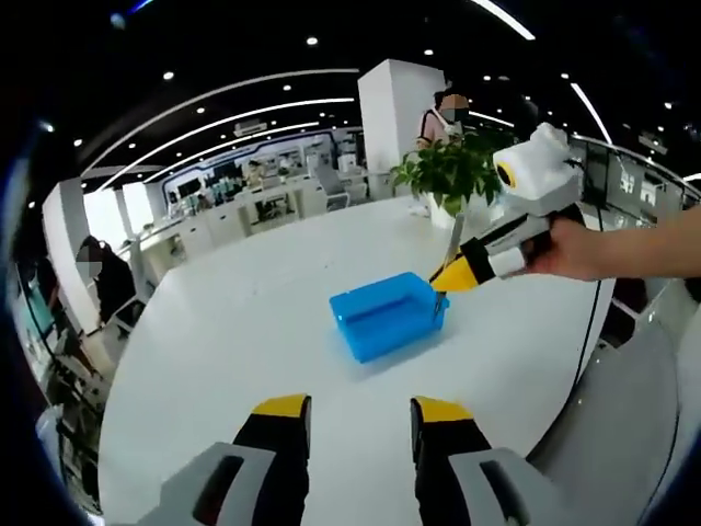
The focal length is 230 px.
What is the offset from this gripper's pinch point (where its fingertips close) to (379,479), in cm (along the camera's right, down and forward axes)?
(1.5, 15.8, 7.2)

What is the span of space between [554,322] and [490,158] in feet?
1.710

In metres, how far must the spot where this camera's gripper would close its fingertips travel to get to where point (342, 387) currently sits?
0.211

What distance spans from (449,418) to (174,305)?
777 millimetres

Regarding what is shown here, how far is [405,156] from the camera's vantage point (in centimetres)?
76.1

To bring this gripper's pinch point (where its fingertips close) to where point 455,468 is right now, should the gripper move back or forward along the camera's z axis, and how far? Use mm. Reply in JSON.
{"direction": "back", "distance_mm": 68}

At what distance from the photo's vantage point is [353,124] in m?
4.696

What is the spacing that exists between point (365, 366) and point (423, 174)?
2.016 feet

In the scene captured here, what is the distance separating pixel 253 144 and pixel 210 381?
18.699 feet

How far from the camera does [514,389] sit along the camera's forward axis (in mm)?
249

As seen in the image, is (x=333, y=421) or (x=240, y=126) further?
(x=240, y=126)

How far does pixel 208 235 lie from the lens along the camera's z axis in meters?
2.113

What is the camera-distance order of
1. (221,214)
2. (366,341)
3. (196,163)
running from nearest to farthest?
(366,341)
(221,214)
(196,163)

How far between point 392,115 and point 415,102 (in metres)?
0.406

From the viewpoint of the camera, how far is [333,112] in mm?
4396

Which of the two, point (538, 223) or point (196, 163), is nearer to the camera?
point (538, 223)

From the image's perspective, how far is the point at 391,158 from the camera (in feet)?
9.174

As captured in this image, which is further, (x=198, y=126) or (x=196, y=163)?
(x=196, y=163)

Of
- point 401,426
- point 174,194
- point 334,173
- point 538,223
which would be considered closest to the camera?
point 538,223

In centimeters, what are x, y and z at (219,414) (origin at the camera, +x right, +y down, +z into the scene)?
(-21.9, 20.1, 26.3)

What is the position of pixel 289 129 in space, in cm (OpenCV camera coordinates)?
(-170.2, -359.9, 435.6)

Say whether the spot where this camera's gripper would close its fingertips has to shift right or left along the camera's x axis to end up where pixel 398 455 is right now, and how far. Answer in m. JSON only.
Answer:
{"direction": "right", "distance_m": 0.038}

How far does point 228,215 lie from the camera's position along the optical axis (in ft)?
7.061

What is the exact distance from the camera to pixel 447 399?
0.264m

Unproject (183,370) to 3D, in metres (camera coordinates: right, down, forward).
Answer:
(-0.356, 0.174, 0.334)

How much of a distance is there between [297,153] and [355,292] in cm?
551.3

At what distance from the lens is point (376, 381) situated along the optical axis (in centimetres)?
30.7
